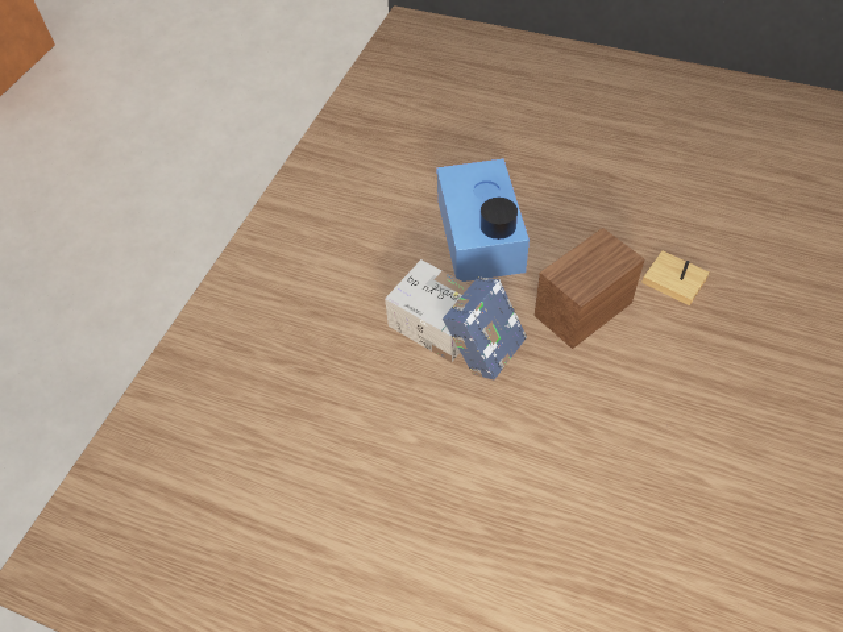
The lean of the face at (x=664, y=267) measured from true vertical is 90 degrees.
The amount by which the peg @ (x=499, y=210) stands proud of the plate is 2.9 centimetres.
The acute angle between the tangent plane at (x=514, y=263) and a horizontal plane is 90 degrees.
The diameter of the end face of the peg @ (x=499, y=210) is 4.7 centimetres.
